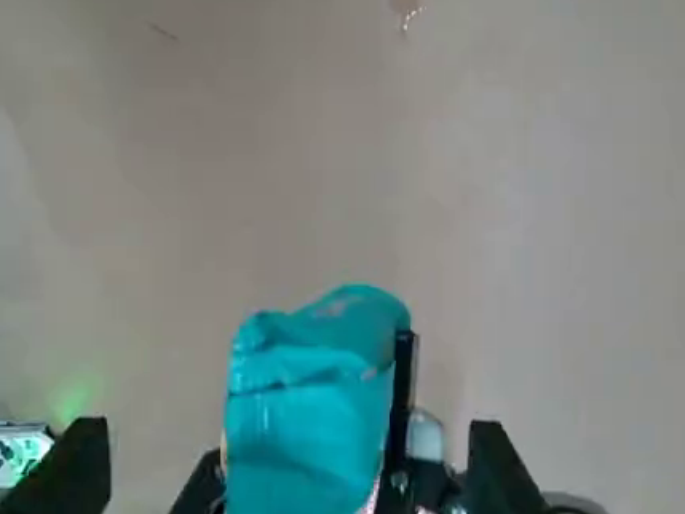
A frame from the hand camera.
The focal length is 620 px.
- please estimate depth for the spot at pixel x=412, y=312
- Somewhere near 67.9 cm.
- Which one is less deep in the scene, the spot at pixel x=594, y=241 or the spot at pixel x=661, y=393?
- The spot at pixel x=594, y=241 is closest.
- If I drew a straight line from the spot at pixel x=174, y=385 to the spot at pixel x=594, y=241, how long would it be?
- ~53.3 cm
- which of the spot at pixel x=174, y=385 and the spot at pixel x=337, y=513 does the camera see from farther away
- The spot at pixel x=174, y=385 is more distant.
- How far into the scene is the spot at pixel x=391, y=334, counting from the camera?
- The depth is 20.3 cm.
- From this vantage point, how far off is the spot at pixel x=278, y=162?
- Around 58.3 cm.
